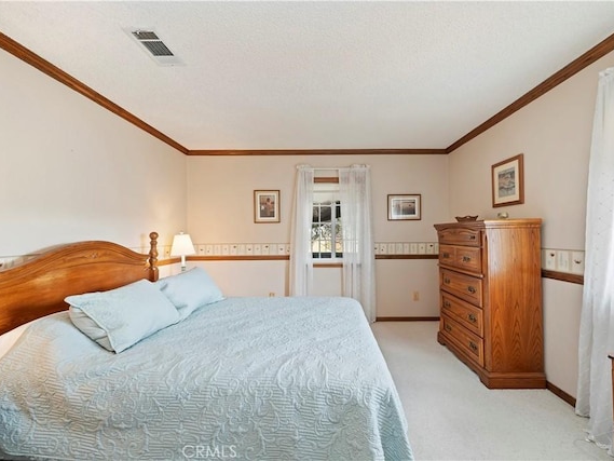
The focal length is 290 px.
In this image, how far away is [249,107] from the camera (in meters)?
2.75

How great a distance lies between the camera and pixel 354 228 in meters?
4.12

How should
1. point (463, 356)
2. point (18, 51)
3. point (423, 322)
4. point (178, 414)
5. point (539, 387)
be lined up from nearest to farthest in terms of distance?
point (178, 414)
point (18, 51)
point (539, 387)
point (463, 356)
point (423, 322)

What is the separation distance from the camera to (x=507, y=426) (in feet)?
6.21

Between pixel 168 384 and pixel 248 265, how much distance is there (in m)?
2.96

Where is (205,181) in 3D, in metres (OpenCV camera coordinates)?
(-1.44, -0.70, 4.28)

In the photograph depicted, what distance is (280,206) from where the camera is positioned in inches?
168

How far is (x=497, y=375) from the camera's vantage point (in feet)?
7.69

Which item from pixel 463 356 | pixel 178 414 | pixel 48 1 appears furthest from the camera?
pixel 463 356

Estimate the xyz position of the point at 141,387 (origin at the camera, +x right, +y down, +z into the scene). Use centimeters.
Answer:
(-72, 69, 133)

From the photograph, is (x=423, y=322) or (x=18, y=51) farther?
(x=423, y=322)

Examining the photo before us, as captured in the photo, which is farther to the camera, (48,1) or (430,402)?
(430,402)

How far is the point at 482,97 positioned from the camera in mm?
2508

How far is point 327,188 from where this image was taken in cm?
427

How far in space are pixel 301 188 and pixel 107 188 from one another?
2242 mm

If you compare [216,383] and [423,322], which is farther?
[423,322]

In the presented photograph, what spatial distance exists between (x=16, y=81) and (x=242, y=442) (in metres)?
2.45

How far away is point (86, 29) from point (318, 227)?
10.3 ft

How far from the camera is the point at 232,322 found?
7.12ft

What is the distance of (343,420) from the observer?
1.21m

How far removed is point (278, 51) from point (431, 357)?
3.03m

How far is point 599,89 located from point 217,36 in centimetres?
239

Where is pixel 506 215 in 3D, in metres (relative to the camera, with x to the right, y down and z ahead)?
(1.94, -0.15, 2.74)
